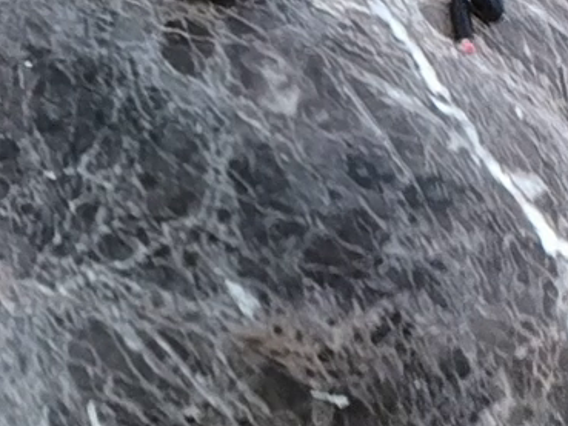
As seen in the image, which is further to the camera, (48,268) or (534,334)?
(534,334)

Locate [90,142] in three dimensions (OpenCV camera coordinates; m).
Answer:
(-0.045, -0.017, 0.116)

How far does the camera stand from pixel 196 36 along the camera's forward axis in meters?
0.13

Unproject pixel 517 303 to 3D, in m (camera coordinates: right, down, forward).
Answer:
(0.062, 0.024, 0.129)

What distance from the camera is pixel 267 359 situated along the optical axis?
0.359 ft

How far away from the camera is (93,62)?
0.12m

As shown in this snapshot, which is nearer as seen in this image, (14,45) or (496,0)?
(14,45)

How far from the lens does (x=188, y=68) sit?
0.425ft

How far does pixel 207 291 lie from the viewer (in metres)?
0.11

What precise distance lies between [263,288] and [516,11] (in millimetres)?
139

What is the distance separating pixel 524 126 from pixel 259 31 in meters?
0.09

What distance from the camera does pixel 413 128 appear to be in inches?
5.50

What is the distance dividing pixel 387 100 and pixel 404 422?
8.3cm

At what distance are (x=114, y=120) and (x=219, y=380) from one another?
6.5cm

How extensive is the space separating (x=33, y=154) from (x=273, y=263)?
0.200ft

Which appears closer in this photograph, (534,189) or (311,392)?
(311,392)

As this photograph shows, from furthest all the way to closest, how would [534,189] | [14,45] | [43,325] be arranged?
[534,189], [14,45], [43,325]

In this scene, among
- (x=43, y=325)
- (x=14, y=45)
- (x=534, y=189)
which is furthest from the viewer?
(x=534, y=189)

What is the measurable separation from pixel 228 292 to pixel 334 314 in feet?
0.08

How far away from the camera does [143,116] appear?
4.80 inches

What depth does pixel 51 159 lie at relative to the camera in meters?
0.11

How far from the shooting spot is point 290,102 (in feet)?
0.44

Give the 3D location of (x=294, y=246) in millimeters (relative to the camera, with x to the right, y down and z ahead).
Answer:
(2, 8, 120)
